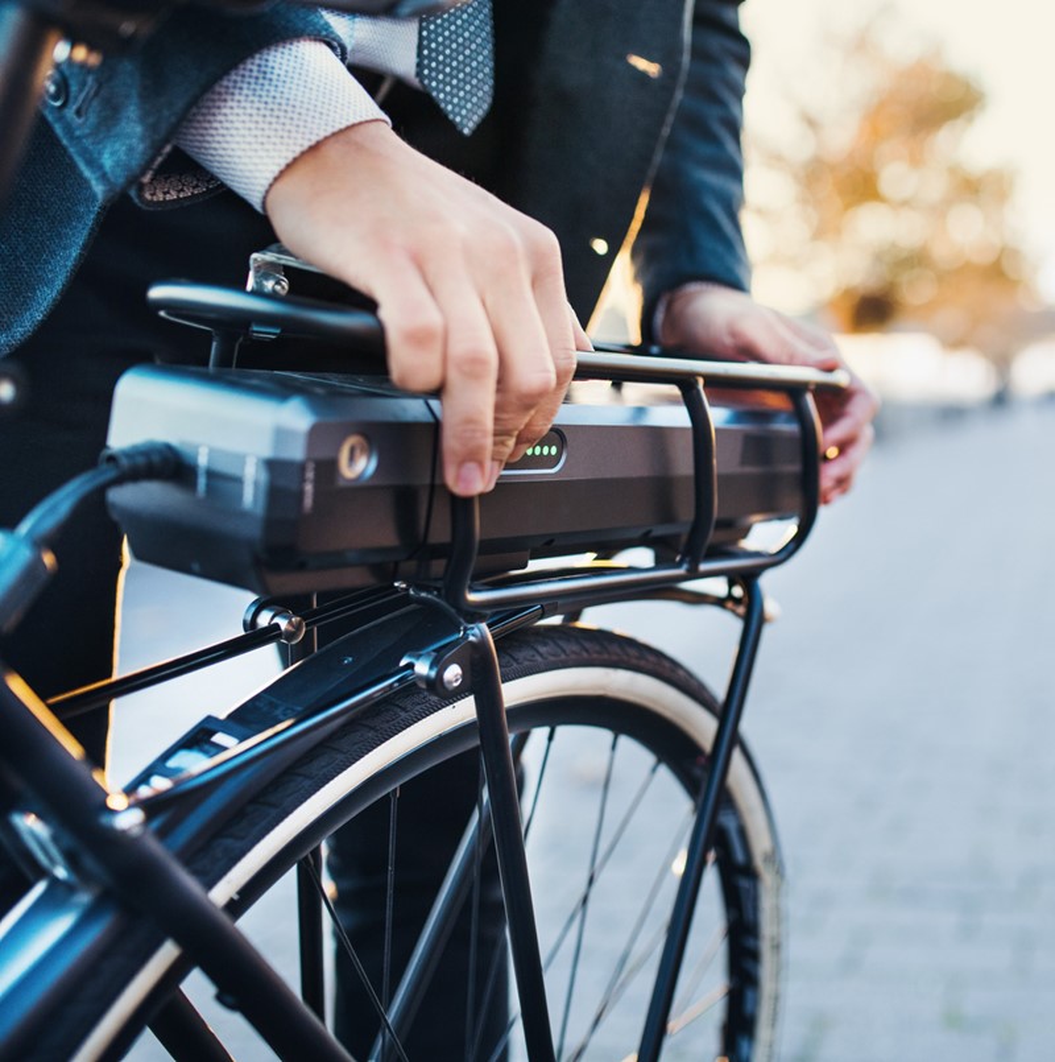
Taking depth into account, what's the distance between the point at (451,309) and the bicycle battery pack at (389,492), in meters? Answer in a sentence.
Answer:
The 3D distance between the point at (451,309) and the bicycle battery pack at (389,492) comes to 0.088 metres.
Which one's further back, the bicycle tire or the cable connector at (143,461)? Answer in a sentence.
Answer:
Checking the bicycle tire against the cable connector at (143,461), the farther from the camera turns out to be the bicycle tire.
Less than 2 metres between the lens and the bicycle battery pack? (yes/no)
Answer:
yes
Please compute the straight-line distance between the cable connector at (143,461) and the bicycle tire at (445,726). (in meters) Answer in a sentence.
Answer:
The distance from the cable connector at (143,461) to the bicycle tire at (445,726) is 0.210 metres.
